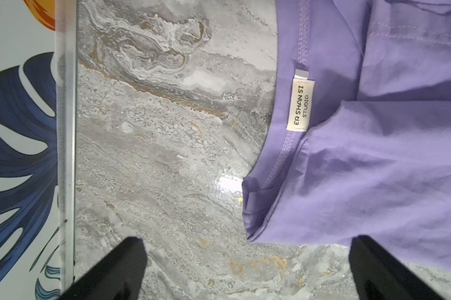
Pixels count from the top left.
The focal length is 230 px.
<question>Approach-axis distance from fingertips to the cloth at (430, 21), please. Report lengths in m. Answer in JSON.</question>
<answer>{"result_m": 0.111}</answer>
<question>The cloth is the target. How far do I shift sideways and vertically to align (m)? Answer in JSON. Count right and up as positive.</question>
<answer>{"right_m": 0.128, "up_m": 0.073}</answer>
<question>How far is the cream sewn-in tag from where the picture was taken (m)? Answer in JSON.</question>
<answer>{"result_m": 0.182}</answer>
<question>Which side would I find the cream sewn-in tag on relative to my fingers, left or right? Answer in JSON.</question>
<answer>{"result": "right"}</answer>
